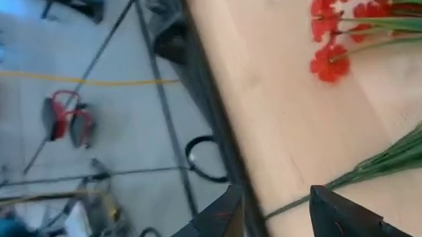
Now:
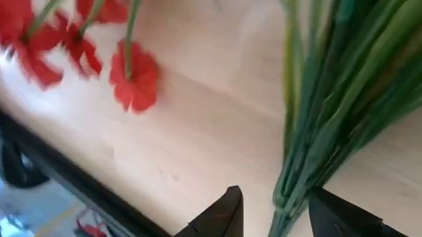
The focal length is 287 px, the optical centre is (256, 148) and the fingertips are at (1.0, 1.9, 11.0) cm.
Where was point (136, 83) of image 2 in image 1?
[331, 66]
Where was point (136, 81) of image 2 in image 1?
[332, 66]
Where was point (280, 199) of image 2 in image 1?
[368, 164]
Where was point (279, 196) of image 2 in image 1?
[369, 162]
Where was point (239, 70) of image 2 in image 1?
[391, 103]
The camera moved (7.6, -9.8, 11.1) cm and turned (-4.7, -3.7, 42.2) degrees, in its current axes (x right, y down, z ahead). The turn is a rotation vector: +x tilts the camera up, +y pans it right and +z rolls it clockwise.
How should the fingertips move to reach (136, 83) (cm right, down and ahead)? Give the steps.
Match in image 1: (331, 66)
Lens distortion: small
With the camera's turn undone = (331, 66) rotated by (4.7, 3.7, -42.2) degrees = (265, 3)
Disparity in x = 265 - 136 = 129 px
Pixels from centre = 265 - 256 = 9 px
Depth = (focal length * move right - pixels from centre * move ahead) / disparity = (287 * 7.6 - 9 * 11.1) / 129 = (2181.2 - 99.9) / 129 = 2081.3 / 129 = 16.1 cm
Right of the camera = (x - centre x) * depth / focal length = (136 - 256) * 16.1 / 287 = -6.7 cm
Down from the camera = (y - centre y) * depth / focal length = (83 - 148) * 16.1 / 287 = -3.6 cm
Offset = (right, down, depth) - fingertips = (-6.7, -3.6, 16.1) - (1.0, 1.9, 11.0) = (-7.7, -5.5, 5.1) cm
Would the fingertips close on that exact spot? no
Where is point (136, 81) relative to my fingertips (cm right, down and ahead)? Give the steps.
Match in image 1: (332, 66)
Lens distortion: small
With the camera's turn undone = (332, 66) rotated by (4.7, 3.7, -42.2) degrees = (266, 2)
Disparity in x = 266 - 136 = 130 px
Pixels from centre = 266 - 256 = 10 px
Depth = (focal length * move right - pixels from centre * move ahead) / disparity = (287 * 7.6 - 10 * 11.1) / 130 = (2181.2 - 111) / 130 = 2070.2 / 130 = 15.9 cm
Right of the camera = (x - centre x) * depth / focal length = (136 - 256) * 15.9 / 287 = -6.6 cm
Down from the camera = (y - centre y) * depth / focal length = (81 - 148) * 15.9 / 287 = -3.7 cm
Offset = (right, down, depth) - fingertips = (-6.6, -3.7, 15.9) - (1.0, 1.9, 11.0) = (-7.6, -5.6, 4.9) cm
Would the fingertips close on that exact spot? no
